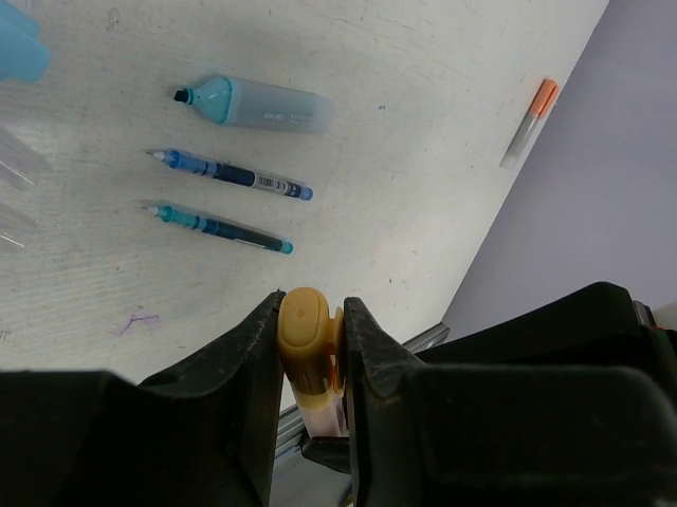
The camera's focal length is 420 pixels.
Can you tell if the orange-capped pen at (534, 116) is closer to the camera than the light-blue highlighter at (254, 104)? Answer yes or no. no
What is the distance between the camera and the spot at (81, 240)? 198 mm
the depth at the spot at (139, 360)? 267 mm
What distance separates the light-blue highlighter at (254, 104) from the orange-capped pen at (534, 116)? 447 mm
